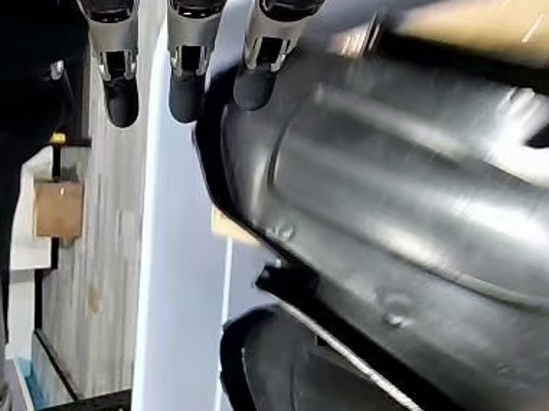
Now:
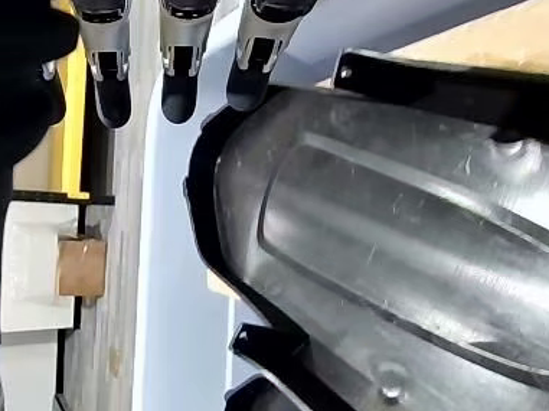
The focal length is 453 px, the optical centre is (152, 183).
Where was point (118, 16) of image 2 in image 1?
on the gripper
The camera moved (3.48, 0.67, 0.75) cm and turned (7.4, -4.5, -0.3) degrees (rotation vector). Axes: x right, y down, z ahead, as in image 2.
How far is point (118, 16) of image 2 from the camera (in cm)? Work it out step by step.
In image 1: it moves with the camera, so can't triangulate
Estimated depth ≈ 13.4 cm
